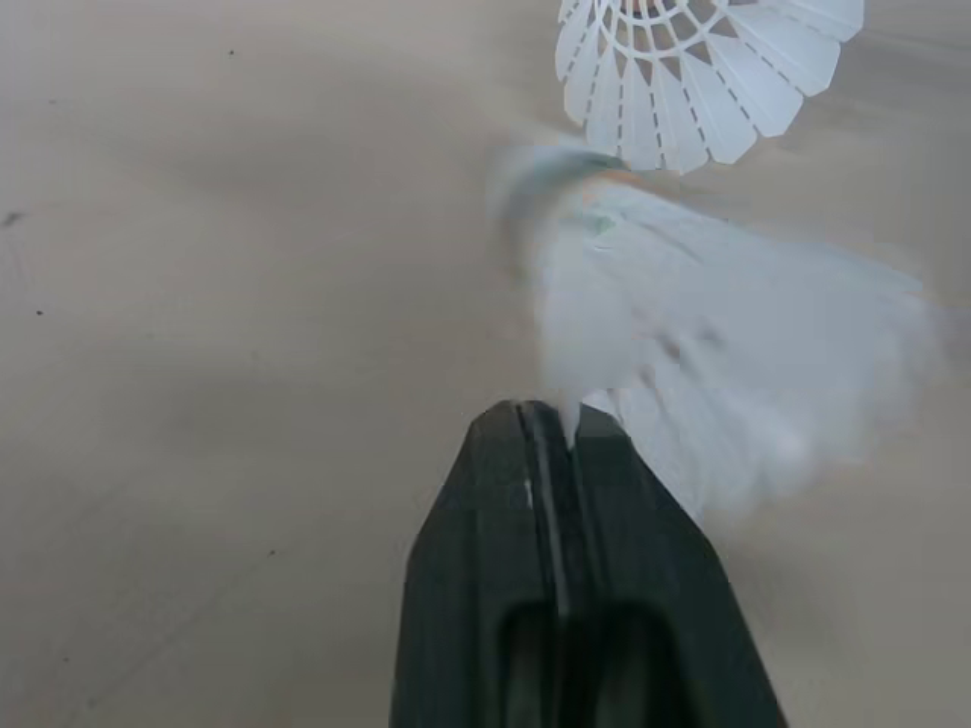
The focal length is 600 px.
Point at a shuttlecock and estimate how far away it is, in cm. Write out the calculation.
Pixel: (675, 82)
Opposite edges: (565, 86), (827, 86)
Size in the image = 827 − 565 = 262 px
True size ≈ 6.9 cm
Distance = focal length × true size / size in the image = 600 × 6.9 / 262 = 15.8 cm
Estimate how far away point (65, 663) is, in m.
0.095
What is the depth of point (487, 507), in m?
0.065
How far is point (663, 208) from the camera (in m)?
0.145
